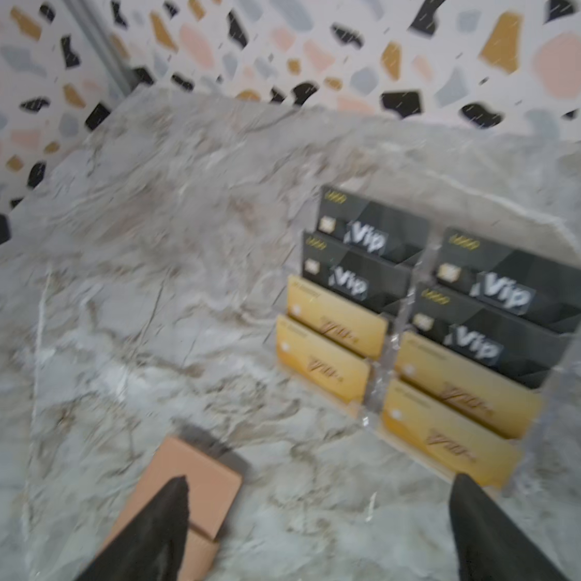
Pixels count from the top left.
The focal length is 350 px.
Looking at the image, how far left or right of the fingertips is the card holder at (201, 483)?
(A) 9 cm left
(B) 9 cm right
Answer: A
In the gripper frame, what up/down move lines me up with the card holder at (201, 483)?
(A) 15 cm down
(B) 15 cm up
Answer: A
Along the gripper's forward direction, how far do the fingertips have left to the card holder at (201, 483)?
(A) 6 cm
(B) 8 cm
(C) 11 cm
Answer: C
